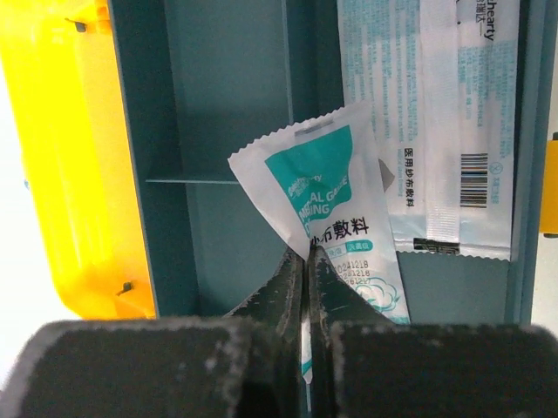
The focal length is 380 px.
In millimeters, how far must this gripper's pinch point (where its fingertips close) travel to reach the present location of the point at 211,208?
91

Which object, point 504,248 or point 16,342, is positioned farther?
point 16,342

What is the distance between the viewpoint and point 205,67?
0.681 ft

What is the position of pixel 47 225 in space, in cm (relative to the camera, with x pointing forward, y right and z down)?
(30.2, -17.8, 1.2)

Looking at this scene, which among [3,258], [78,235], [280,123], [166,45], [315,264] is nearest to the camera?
[315,264]

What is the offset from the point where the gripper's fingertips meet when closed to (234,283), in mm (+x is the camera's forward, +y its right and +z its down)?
(77, -38, 27)

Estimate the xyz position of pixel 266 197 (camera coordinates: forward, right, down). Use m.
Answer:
(0.117, -0.004, -0.004)

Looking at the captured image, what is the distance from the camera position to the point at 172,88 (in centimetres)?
21.9

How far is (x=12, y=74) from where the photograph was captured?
286 millimetres

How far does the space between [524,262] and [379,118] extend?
3.39 inches

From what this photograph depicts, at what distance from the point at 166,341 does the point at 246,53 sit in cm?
18.6

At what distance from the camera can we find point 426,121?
0.160m

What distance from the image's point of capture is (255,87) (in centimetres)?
19.6

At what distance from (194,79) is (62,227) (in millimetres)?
175

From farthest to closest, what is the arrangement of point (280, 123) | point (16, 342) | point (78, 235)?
point (16, 342) → point (78, 235) → point (280, 123)

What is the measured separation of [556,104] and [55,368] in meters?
0.242

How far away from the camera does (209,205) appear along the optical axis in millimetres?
222

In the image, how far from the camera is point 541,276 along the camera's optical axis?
0.212 metres

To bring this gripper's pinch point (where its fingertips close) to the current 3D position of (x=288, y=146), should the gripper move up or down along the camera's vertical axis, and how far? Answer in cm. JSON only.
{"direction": "up", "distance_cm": 3.8}

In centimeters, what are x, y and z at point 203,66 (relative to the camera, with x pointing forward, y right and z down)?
(20.8, -4.1, -7.8)

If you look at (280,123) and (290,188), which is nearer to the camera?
(290,188)

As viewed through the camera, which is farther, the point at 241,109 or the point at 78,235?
the point at 78,235

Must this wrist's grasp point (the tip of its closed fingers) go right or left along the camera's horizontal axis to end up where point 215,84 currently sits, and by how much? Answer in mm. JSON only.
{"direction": "left", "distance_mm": 45}

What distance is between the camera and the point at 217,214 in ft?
0.726

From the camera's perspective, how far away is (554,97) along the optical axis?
7.50 inches

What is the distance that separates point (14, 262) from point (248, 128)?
44.5 cm

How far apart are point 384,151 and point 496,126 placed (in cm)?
4.8
